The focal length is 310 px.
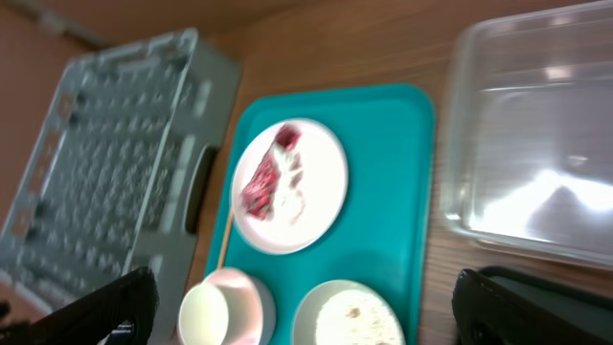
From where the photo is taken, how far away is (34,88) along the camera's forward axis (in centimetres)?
81.8

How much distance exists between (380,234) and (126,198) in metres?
0.494

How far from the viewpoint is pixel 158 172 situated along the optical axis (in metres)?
0.454

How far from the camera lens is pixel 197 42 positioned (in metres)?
0.491

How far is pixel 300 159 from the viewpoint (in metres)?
0.438

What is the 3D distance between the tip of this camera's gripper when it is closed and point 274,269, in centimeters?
34.5

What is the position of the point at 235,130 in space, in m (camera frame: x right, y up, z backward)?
(-0.119, 0.070, -0.537)

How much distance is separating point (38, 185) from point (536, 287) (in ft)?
3.172

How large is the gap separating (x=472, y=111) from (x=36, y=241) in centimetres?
92.8

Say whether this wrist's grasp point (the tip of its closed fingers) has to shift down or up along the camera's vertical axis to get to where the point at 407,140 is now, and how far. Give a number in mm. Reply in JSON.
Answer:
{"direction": "up", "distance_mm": 72}

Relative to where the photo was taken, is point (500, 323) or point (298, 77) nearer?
point (500, 323)

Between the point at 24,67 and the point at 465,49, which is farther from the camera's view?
the point at 24,67

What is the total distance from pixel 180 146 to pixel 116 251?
0.843 ft

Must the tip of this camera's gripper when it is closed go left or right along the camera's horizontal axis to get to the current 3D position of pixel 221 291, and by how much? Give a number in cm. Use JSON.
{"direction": "left", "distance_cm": 9.2}

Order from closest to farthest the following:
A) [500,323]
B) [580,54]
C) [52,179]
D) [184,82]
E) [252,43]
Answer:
1. [500,323]
2. [580,54]
3. [184,82]
4. [252,43]
5. [52,179]

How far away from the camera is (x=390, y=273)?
1.138 ft

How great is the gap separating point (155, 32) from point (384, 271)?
0.700 metres

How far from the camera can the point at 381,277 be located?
350 millimetres

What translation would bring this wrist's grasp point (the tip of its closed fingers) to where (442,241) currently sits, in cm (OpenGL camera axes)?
(14.8, -4.0, -23.6)

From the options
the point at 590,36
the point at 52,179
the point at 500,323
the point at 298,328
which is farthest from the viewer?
the point at 52,179

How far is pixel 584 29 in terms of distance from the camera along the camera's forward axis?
24.4cm

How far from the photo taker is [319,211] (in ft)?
1.315

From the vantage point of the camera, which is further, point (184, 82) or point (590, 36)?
point (184, 82)

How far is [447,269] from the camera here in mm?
320

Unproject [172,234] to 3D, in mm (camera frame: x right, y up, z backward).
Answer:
(-201, -97, -476)

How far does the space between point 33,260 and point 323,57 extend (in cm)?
77.8

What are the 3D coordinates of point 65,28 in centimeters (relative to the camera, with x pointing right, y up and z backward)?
(-62.3, 37.4, -80.4)
